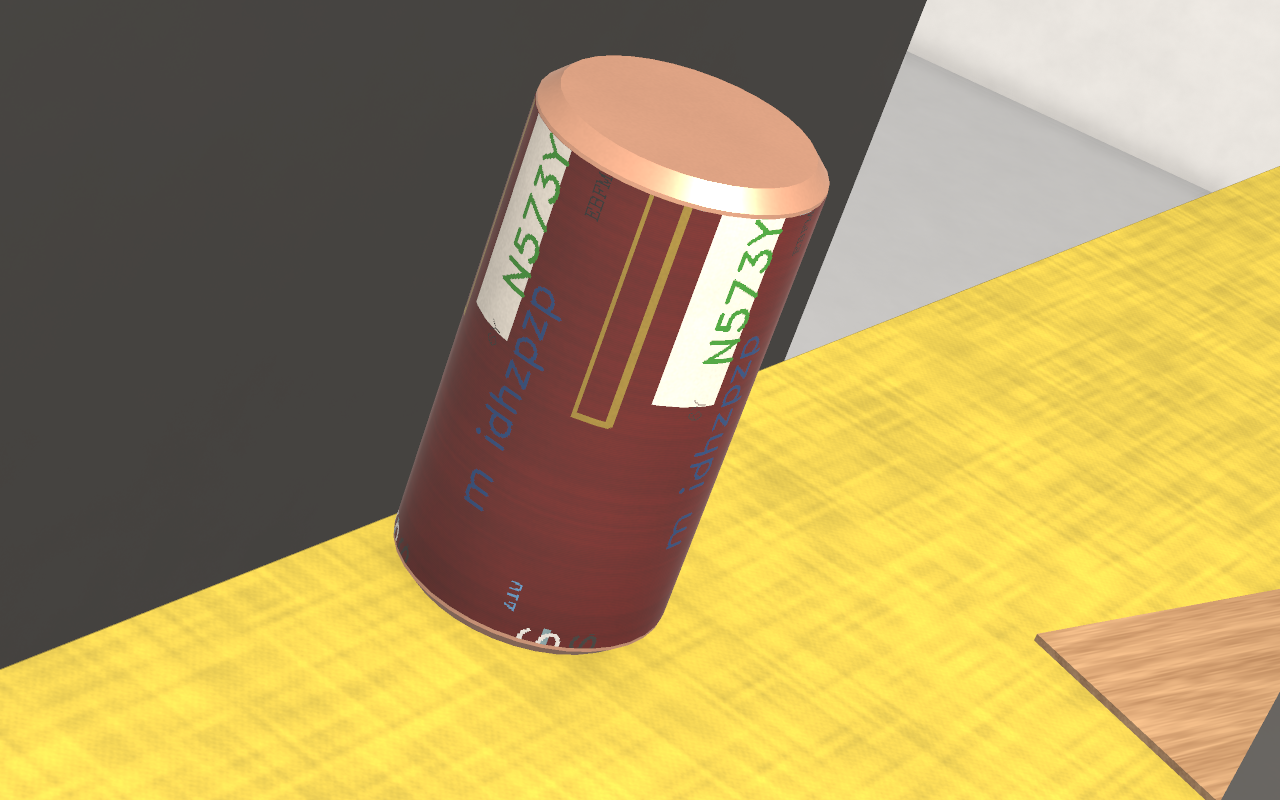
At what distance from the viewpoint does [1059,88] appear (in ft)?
12.096

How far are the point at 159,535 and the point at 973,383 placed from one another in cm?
33.8

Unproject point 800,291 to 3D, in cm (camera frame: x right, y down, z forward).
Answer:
(7.7, -5.2, 134.8)

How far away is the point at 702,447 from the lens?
24.05 inches

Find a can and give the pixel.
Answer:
[606, 352]

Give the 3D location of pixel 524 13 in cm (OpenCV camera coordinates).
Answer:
(-4.2, -14.1, 102.1)

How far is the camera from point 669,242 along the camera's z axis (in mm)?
576

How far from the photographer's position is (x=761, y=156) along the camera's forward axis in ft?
1.948

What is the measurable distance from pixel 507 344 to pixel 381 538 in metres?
0.074

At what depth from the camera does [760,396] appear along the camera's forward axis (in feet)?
2.529

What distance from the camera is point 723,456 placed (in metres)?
0.627

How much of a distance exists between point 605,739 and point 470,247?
19.36 inches

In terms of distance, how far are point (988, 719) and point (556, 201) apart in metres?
0.175

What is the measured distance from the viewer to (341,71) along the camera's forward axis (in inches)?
37.39

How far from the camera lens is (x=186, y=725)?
0.568m
